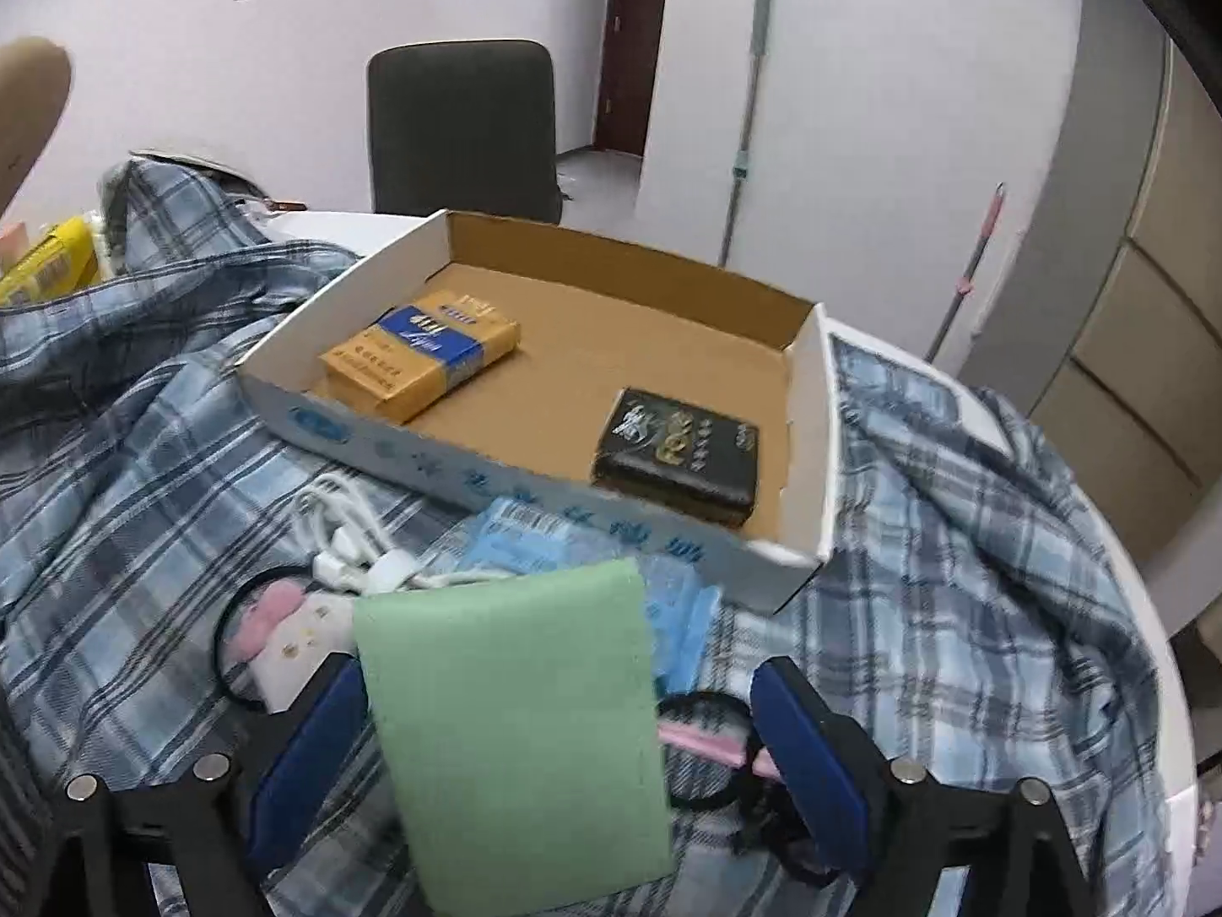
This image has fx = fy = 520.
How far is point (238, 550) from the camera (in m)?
0.183
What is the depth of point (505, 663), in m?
0.108
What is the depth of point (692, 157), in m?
1.025
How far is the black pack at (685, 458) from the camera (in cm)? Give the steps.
Real size ~ 6.5 cm
Opposite edges: (601, 431), (758, 481)
Size in the image = sqrt((758 - 601)**2 + (481 - 431)**2) = 165 px
Distance from the camera = focal length * real size / size in the image = 520 * 6.5 / 165 = 20.5 cm
